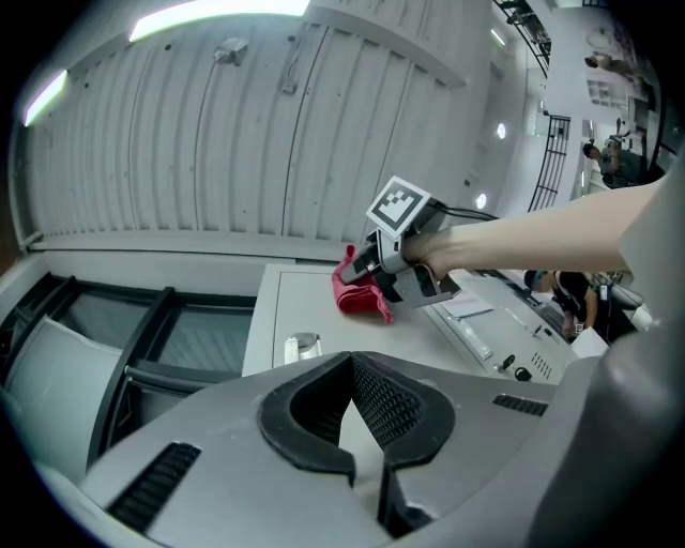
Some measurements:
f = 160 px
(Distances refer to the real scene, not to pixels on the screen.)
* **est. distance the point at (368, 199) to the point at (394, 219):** 129.0cm
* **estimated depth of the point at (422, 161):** 123.2cm
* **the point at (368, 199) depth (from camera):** 133.0cm
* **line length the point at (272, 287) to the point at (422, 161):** 165.0cm
